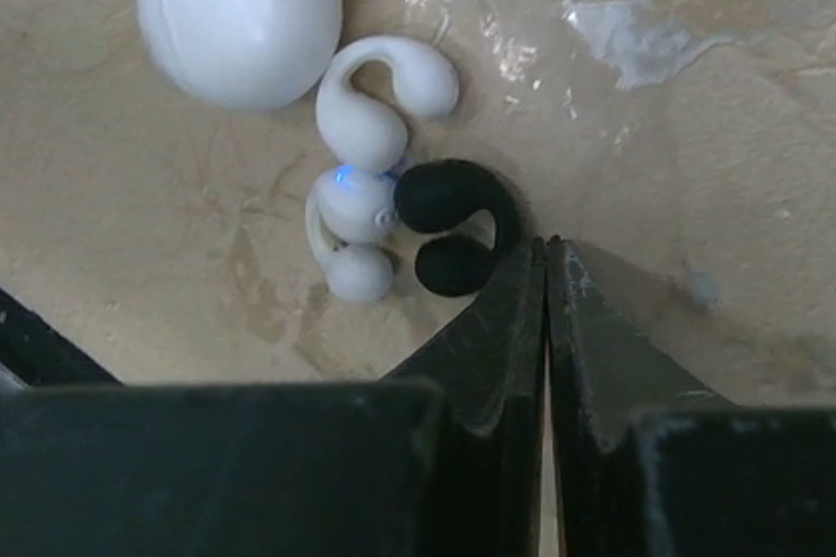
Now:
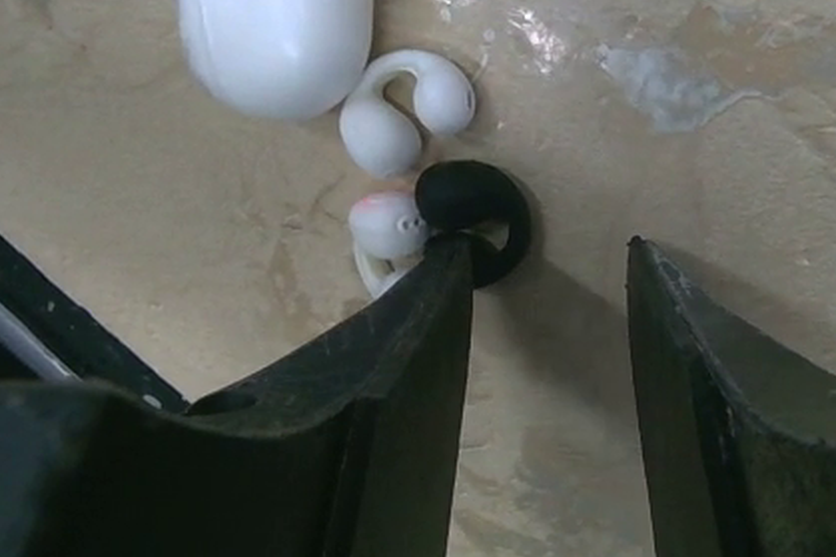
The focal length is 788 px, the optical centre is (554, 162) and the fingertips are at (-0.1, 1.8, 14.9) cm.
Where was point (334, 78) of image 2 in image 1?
[304, 60]
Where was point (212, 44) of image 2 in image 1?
[175, 33]
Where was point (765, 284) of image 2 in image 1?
[744, 240]
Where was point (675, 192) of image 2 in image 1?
[648, 149]
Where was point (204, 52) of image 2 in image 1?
[167, 43]
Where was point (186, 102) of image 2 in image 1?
[136, 86]
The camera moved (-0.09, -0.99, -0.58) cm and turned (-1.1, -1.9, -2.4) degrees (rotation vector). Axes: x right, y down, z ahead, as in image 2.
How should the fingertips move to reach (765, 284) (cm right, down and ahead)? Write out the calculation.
Match in image 1: (744, 240)
Lens distortion: small
With the camera's turn undone = (744, 240) rotated by (1.1, 1.9, 2.4) degrees = (768, 234)
Disparity in y = 234 − 284 = -50 px
Pixels from centre = 234 − 162 = 72 px
Depth = (focal length × move down − pixels from centre × move ahead) / disparity = (788 × (-0.99) − 72 × (-0.58)) / (-50) = (-780.12 − (-41.76)) / (-50) = -738.36 / (-50) = 14.8 cm
Right of the camera = (x − centre x) × depth / focal length = (765 − 554) × 14.8 / 788 = 4.0 cm
Down from the camera = (y − centre y) × depth / focal length = (284 − 162) × 14.8 / 788 = 2.3 cm
Offset = (right, down, depth) − fingertips = (4.0, 2.3, 14.8) − (-0.1, 1.8, 14.9) = (4.1, 0.5, -0.1) cm
Between the fingers? maybe
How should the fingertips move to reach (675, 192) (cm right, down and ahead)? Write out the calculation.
Match in image 1: (648, 149)
Lens distortion: small
With the camera's turn undone = (648, 149) rotated by (1.1, 1.9, 2.4) degrees = (675, 138)
Disparity in y = 138 − 192 = -54 px
Pixels from centre = 138 − 162 = -24 px
Depth = (focal length × move down − pixels from centre × move ahead) / disparity = (788 × (-0.99) − (-24) × (-0.58)) / (-54) = (-780.12 − 13.92) / (-54) = -794.04 / (-54) = 14.7 cm
Right of the camera = (x − centre x) × depth / focal length = (675 − 554) × 14.7 / 788 = 2.3 cm
Down from the camera = (y − centre y) × depth / focal length = (192 − 162) × 14.7 / 788 = 0.6 cm
Offset = (right, down, depth) − fingertips = (2.3, 0.6, 14.7) − (-0.1, 1.8, 14.9) = (2.4, -1.2, -0.2) cm
Between the fingers? maybe
